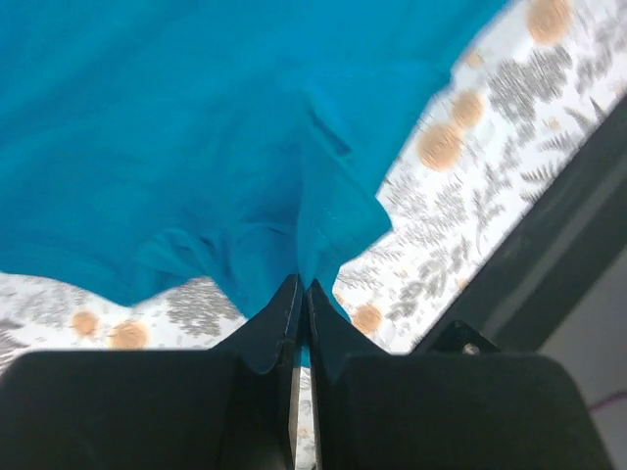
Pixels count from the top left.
Prompt: From where the camera sits, does the spot at pixel <459, 114> lie nearer than the spot at pixel <382, 442>? Yes or no?
Response: No

Prompt: How far is the spot at pixel <482, 319> from me, looking through this camera (metres)?
Response: Its depth is about 0.396 m.

Prompt: Next: depth of the spot at pixel <602, 229> minus depth of the spot at pixel <75, 77>. Give it in metres.
Response: I'd say 0.110 m.

